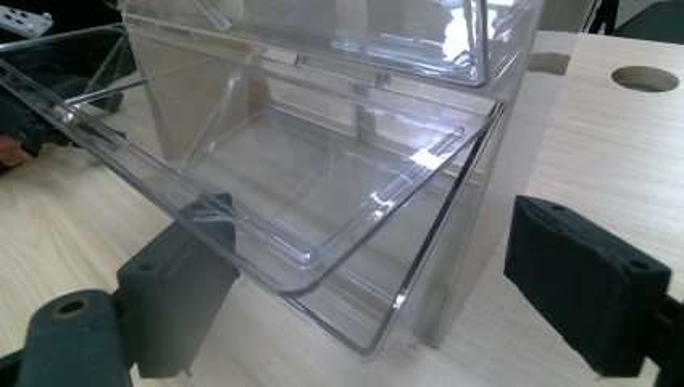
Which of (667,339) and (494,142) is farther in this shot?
(494,142)

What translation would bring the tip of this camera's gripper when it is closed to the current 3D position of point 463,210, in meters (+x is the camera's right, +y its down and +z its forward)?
(0.038, 0.000, 0.020)

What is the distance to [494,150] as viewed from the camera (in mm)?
120

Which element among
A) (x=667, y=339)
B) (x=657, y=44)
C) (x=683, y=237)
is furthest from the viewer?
(x=657, y=44)

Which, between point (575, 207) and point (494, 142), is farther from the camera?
point (575, 207)

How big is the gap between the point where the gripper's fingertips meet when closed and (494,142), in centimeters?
4.9

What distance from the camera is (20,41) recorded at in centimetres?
30.5

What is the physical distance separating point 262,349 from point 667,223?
10.06 inches

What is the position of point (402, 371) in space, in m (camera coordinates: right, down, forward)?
(0.031, 0.090, 0.176)

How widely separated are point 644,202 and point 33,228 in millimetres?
463

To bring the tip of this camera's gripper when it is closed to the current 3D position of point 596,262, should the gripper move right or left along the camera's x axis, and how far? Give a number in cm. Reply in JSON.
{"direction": "right", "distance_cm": 4.2}

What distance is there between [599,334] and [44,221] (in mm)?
379

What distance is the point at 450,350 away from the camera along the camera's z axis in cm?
18.0

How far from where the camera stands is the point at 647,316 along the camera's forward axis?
2.60 inches

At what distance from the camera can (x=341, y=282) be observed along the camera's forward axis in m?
0.22

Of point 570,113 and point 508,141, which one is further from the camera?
point 570,113

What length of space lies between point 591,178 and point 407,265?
5.96 inches

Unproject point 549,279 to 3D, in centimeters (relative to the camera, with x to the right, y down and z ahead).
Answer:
(4.9, 2.1, 8.2)

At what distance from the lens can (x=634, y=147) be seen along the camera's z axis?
0.26m

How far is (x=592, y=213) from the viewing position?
228 mm

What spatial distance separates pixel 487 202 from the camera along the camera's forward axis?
0.462 feet

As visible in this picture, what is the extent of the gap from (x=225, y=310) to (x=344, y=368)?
8.2 cm

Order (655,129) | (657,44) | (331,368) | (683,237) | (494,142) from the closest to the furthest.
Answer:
(494,142) → (331,368) → (683,237) → (655,129) → (657,44)

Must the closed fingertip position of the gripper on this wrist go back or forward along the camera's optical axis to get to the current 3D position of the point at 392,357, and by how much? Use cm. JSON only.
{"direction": "forward", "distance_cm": 6.9}

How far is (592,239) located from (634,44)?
1.420 ft

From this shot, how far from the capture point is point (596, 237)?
7.3 cm

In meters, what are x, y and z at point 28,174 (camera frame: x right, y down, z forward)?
(-0.314, -0.018, 0.349)
